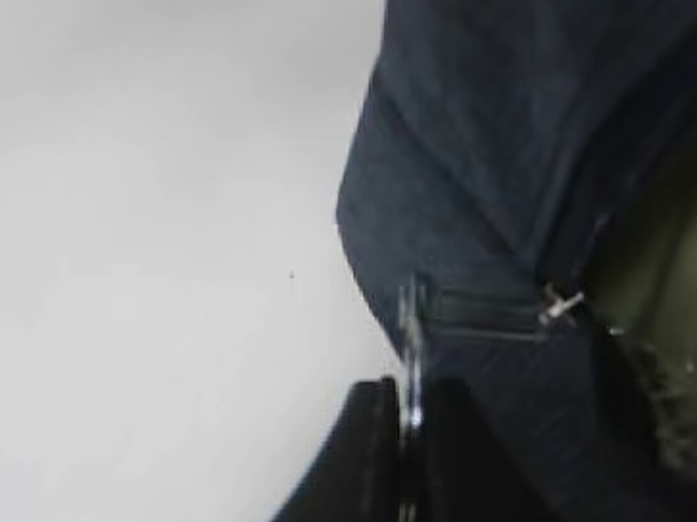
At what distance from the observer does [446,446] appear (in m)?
0.10

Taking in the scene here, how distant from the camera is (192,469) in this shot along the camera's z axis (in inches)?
7.25

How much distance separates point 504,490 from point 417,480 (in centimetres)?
1.9

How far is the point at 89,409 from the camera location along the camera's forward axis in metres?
0.19

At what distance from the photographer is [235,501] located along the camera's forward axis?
7.15 inches

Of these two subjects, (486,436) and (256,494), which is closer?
(486,436)

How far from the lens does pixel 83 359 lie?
0.632ft

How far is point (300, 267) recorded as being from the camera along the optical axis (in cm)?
20.1

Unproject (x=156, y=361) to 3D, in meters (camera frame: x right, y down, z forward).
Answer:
(-0.038, 0.020, 0.193)

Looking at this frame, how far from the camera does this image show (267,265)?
20.1 cm

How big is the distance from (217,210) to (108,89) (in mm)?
39

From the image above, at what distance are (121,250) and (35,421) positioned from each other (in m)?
0.04

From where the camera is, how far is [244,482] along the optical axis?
7.21 inches

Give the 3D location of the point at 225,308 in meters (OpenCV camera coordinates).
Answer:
(-0.025, 0.010, 0.197)

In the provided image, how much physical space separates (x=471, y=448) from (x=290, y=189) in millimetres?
119

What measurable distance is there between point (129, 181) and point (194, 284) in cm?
2.9

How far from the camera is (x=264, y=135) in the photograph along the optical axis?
214mm

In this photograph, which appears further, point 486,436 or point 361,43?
point 361,43

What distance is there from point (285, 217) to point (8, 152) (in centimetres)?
6.1

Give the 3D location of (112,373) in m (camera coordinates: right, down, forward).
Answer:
(-0.046, 0.022, 0.192)

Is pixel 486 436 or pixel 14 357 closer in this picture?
pixel 486 436
